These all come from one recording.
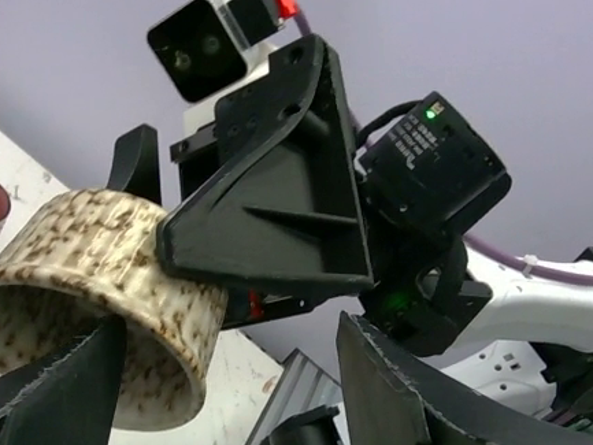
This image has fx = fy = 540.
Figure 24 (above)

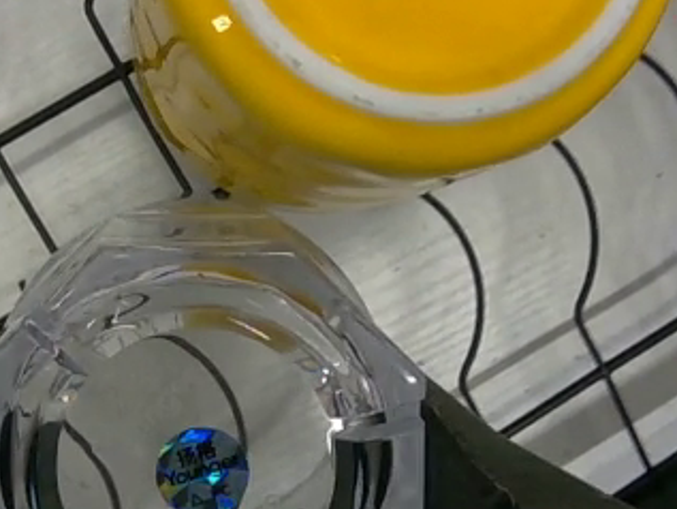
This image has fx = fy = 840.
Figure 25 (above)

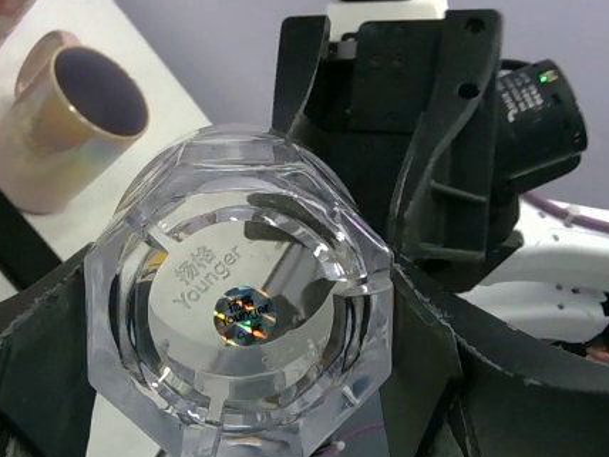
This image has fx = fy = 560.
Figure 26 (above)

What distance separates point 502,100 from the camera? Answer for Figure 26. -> Approximately 0.291 meters.
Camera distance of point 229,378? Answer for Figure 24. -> Approximately 0.700 meters.
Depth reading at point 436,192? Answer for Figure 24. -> Approximately 0.273 meters.
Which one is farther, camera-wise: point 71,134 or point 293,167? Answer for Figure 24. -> Point 71,134.
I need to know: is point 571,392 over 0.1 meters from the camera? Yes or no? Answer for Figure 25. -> Yes.
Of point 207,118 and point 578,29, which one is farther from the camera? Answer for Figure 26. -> Point 207,118.
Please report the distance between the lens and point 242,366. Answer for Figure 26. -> Approximately 0.112 meters.
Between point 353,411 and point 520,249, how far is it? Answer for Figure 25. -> Approximately 0.136 meters.
